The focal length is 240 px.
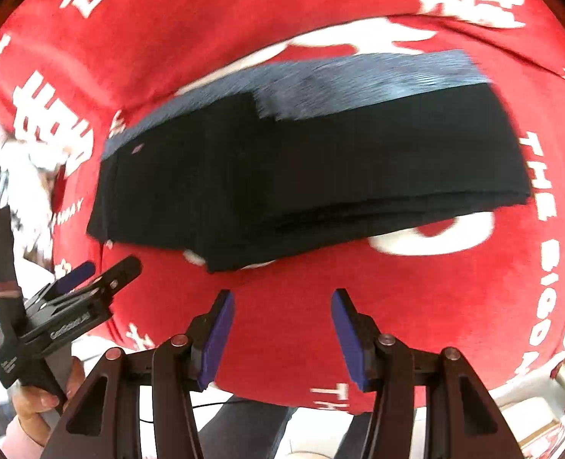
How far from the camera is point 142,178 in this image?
10.01 inches

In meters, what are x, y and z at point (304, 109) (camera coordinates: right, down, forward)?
(0.019, -0.103, 0.182)

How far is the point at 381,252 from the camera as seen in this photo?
183 mm

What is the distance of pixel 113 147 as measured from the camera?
0.971 feet

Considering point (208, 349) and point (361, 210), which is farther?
point (361, 210)

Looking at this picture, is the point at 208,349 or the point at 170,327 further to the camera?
the point at 170,327

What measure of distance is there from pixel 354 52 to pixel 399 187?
0.591 feet

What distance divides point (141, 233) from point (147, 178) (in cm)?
7.0

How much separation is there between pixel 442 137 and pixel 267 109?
6.28 inches

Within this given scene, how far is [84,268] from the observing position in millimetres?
192

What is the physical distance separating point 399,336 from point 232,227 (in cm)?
18.3

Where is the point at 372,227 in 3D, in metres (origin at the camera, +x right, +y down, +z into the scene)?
(0.070, -0.002, 0.175)

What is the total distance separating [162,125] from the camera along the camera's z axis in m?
0.245

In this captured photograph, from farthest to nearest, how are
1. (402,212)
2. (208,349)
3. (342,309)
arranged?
(402,212) > (342,309) > (208,349)

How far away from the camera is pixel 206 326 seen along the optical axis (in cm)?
8.3

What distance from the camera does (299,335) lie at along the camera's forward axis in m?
0.207

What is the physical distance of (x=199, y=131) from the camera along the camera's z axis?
225 mm

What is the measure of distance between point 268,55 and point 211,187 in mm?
190

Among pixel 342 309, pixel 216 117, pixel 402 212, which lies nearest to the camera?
pixel 342 309

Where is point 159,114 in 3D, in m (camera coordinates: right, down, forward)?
(-0.154, -0.146, 0.239)

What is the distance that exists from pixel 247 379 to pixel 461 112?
367 mm

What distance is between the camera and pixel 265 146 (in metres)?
0.197

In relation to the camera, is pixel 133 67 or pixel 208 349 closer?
pixel 208 349
